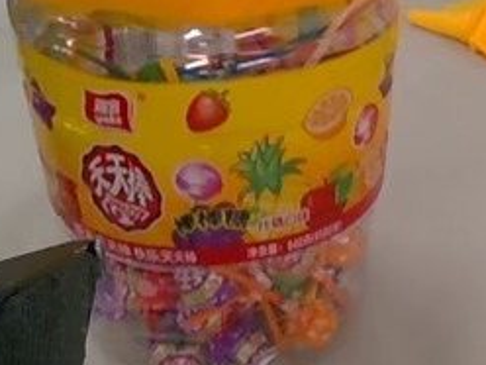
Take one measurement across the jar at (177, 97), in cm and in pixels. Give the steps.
True size ≈ 13.0 cm
Edges: (34, 128), (395, 52)
Size in the image = sqrt((395 - 34)^2 + (128 - 52)^2) = 369 px
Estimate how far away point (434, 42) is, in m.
0.628
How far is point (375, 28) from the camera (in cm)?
26.2
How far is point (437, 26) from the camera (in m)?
0.628
